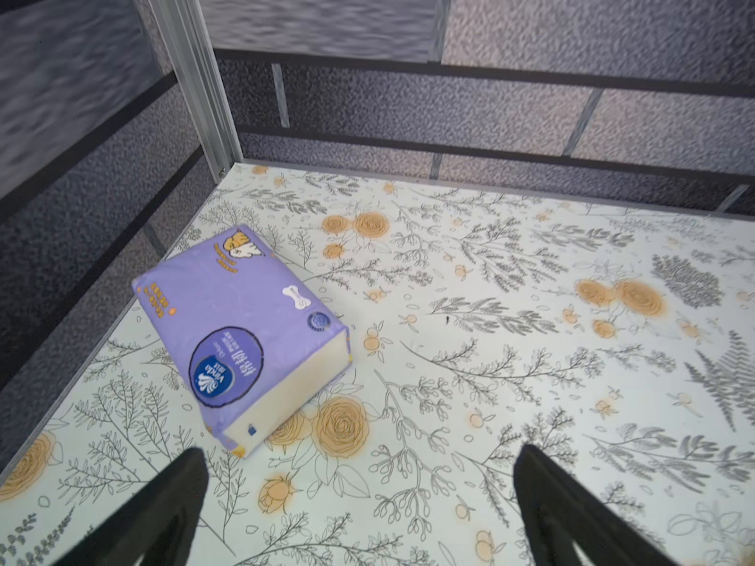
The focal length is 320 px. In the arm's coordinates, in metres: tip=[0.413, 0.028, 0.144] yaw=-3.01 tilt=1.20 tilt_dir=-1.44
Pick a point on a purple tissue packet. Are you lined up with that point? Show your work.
Purple tissue packet: pixel (240, 332)
Spot straight below the gripper: (355, 523)
Gap right in the picture ≈ -0.072 m
Gap up in the picture ≈ 0.084 m
Picture right, in the arm's axes = (cos(yaw), sin(yaw)) = (cos(-3.01), sin(-3.01)) = (-0.991, -0.131)
Picture up, in the arm's axes = (-sin(yaw), cos(yaw)) = (0.131, -0.991)
Move = gap right × picture right + gap up × picture up = -0.072 × (-0.991, -0.131) + 0.084 × (0.131, -0.991) = (0.082, -0.074) m
Target = tip + move = (0.413, 0.028) + (0.082, -0.074) = (0.495, -0.046) m
Distance to move = √(0.082² + (-0.074)²) = 0.110 m
Lined up (within 0.02 m)? 0.110 ≥ 0.02, so no
